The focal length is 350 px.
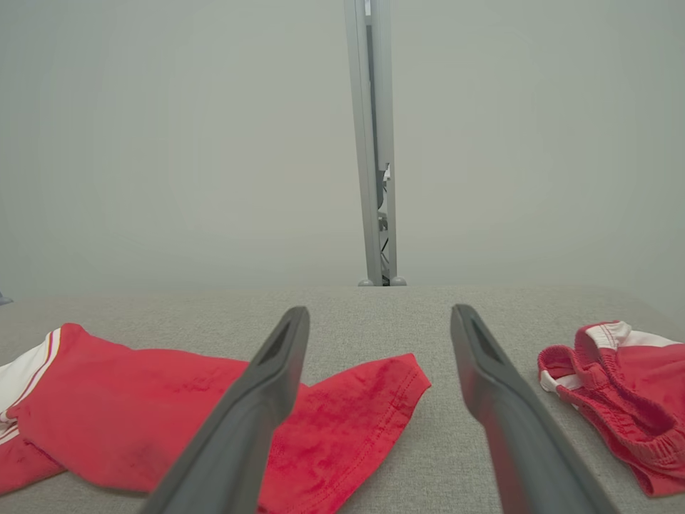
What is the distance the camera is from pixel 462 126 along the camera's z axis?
0.685 m

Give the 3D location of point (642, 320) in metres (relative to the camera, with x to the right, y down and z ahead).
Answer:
(0.354, 0.074, 0.375)

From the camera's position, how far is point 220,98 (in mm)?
734

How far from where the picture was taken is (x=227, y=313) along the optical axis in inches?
18.78

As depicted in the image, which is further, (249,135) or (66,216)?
(66,216)

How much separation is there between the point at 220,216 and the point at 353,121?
36.0 centimetres

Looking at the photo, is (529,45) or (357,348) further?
(529,45)

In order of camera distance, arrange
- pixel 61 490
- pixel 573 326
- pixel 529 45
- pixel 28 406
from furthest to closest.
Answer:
pixel 529 45 > pixel 573 326 > pixel 28 406 > pixel 61 490

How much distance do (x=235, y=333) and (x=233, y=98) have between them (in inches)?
20.13

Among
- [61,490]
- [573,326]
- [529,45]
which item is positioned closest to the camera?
[61,490]

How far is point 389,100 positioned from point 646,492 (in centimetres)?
68.4

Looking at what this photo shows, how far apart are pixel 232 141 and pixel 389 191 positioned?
33.5 centimetres

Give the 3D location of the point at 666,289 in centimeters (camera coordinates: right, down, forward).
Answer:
(73.5, 7.1, 71.9)

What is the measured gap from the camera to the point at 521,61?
2.063 ft

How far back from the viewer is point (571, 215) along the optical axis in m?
0.703

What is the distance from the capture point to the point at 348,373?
261mm

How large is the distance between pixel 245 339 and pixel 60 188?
0.719 metres

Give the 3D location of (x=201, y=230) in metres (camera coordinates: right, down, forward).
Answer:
(-0.319, -0.059, 0.838)

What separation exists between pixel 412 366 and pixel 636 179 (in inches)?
28.22

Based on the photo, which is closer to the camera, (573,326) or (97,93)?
(573,326)

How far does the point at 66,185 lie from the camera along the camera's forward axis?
32.94 inches

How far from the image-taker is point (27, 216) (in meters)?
0.875

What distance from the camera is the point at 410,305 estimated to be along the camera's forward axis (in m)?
0.449
